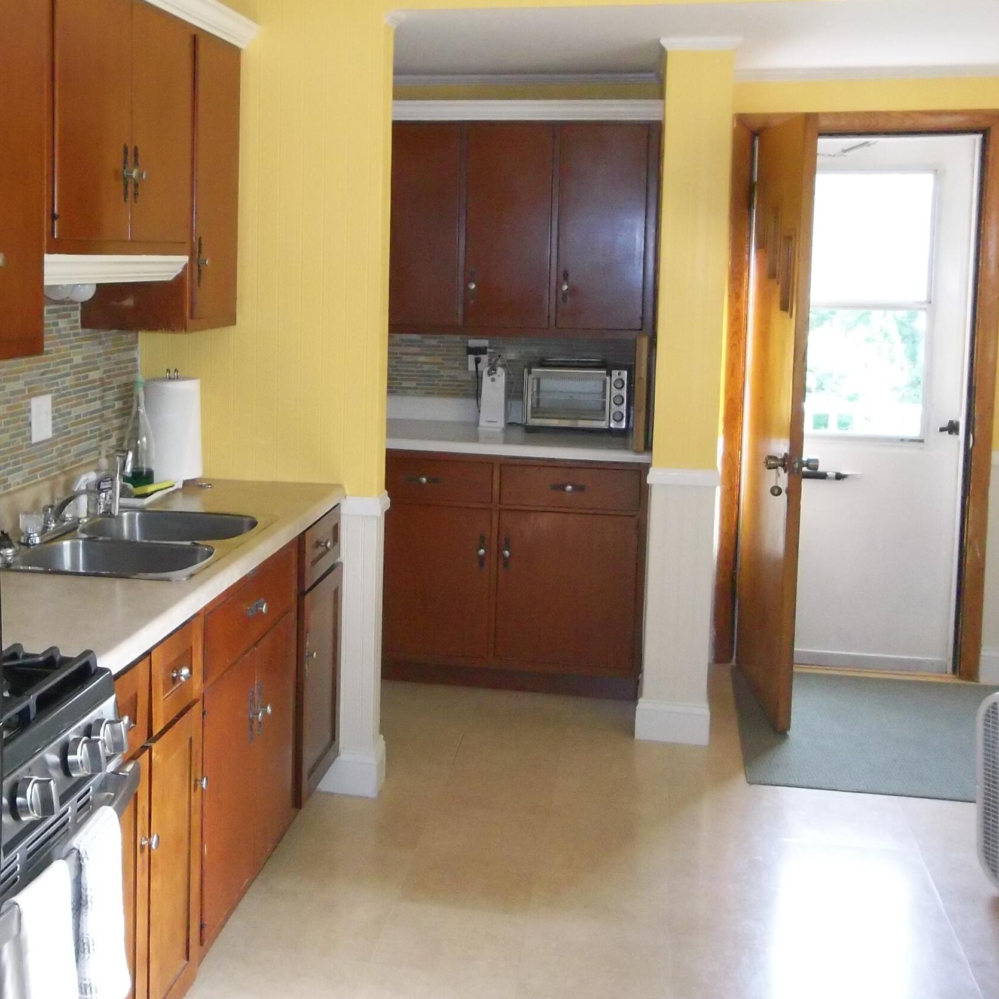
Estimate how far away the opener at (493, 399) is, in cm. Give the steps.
Edges: (492, 355), (491, 434)
Actual size ≈ 30.7 cm
Size in pixels = √((492 - 491)² + (434 - 355)²) = 79 px
Focal length ≈ 1400 px
Distance = focal length × actual size / size in pixels = 1400 × 30.7 / 79 = 544.1 cm
